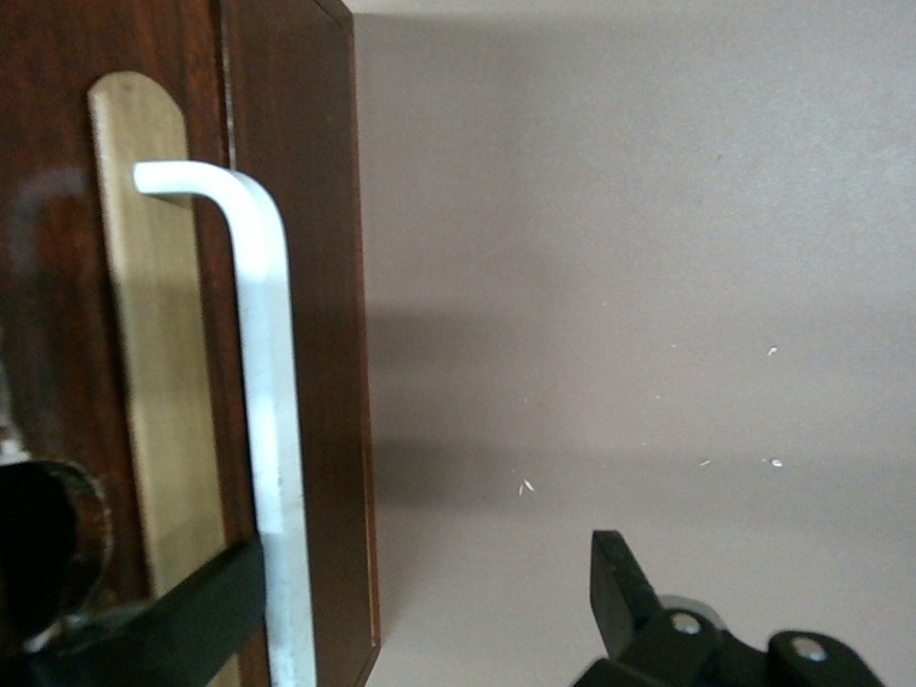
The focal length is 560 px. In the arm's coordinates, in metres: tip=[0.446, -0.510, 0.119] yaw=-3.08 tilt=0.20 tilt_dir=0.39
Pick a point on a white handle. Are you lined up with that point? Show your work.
White handle: pixel (255, 225)
Spot straight below the gripper: (490, 430)
Error right in the picture ≈ -0.032 m
Error up in the picture ≈ 0.096 m
Picture right, in the arm's axes = (cos(yaw), sin(yaw)) = (cos(-3.08), sin(-3.08)) = (-0.998, -0.062)
Picture up, in the arm's axes = (-sin(yaw), cos(yaw)) = (0.062, -0.998)
Move = error right × picture right + error up × picture up = -0.032 × (-0.998, -0.062) + 0.096 × (0.062, -0.998) = (0.038, -0.094) m
Goal = tip + move = (0.446, -0.510) + (0.038, -0.094) = (0.484, -0.604) m
Distance to move = √(0.038² + (-0.094)²) = 0.101 m
Lined up (within 0.02 m)? 0.101 ≥ 0.02, so no
